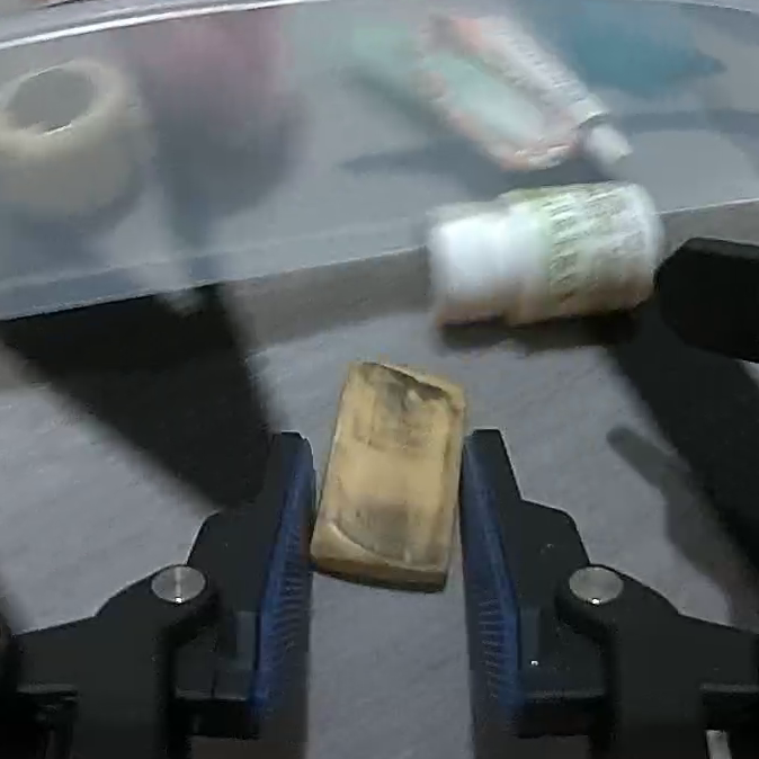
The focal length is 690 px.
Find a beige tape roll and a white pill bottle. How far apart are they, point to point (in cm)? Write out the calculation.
Beige tape roll: at (57, 133), depth ~ 10.6 cm
White pill bottle: at (543, 250), depth ~ 13.5 cm
Difference across the image ~ 8.9 cm
Depth difference = 13.5 - 10.6 = 2.9 cm
Straight-line distance = sqrt(difference across the image**2 + depth difference**2) = sqrt(8.9**2 + 2.9**2) = 9.4 cm
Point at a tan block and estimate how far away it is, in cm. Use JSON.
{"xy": [391, 489], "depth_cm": 11.9}
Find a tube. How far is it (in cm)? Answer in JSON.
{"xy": [552, 81], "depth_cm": 13.2}
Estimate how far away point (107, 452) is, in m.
0.125
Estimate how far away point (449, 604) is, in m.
0.114
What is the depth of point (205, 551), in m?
0.087
